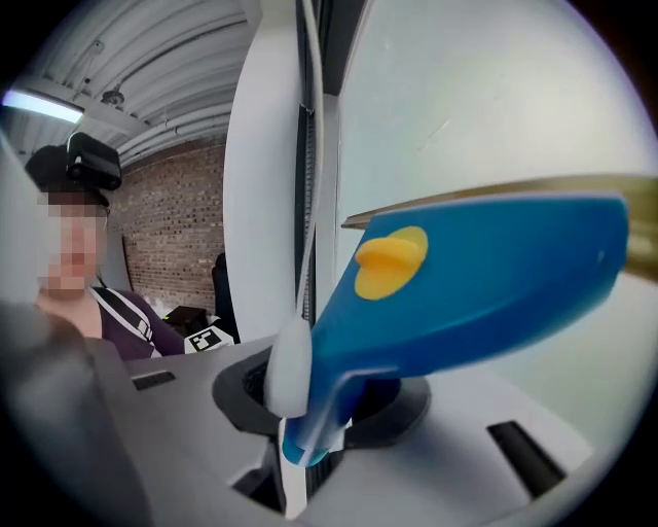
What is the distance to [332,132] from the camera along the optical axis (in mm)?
341

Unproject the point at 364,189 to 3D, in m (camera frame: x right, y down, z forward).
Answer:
(0.062, -0.123, 0.259)

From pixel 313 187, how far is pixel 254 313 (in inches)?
18.41

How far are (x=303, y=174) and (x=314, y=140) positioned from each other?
0.311ft

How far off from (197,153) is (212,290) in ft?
5.086

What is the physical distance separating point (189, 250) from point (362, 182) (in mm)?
2017

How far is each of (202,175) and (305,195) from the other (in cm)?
170.6

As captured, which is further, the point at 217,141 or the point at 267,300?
the point at 217,141

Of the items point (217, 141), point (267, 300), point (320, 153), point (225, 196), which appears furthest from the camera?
point (217, 141)

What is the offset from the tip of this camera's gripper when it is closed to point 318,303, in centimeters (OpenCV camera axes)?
(-2.6, 7.4, 34.2)

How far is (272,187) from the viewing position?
16.96 inches

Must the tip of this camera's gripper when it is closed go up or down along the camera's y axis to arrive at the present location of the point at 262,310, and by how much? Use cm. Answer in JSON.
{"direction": "down", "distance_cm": 12.8}

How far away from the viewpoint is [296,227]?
44.2cm

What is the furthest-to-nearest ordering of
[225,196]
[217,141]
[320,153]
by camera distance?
[217,141] > [225,196] > [320,153]

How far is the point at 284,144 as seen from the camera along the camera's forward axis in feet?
1.315

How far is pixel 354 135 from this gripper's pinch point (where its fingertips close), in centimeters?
34.5

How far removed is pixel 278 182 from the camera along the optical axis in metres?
0.429

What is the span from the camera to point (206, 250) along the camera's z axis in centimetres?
145.8

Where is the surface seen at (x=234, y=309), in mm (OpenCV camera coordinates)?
(-349, 183, 514)

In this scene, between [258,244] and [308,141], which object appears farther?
[258,244]

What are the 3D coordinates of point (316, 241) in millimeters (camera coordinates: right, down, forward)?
(-35, -49, 411)

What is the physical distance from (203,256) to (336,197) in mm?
1800

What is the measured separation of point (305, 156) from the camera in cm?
37.2

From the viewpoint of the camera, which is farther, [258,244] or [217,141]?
[217,141]

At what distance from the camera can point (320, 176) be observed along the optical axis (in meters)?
0.369

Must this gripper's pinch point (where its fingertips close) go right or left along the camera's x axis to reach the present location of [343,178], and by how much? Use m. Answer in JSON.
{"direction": "right", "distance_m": 0.040}

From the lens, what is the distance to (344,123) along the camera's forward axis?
11.72 inches
